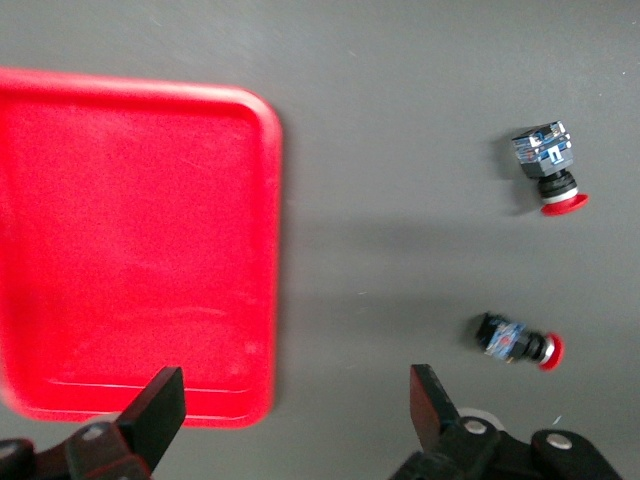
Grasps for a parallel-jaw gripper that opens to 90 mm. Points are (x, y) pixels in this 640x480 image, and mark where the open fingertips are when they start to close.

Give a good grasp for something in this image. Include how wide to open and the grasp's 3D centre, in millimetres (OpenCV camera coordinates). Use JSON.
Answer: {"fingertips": [[501, 371], [528, 302]], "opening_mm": 81, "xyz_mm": [199, 98, 400]}

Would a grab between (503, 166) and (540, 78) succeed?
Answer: No

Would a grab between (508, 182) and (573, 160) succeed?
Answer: Yes

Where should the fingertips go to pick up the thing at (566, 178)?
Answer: [[528, 210], [578, 182]]

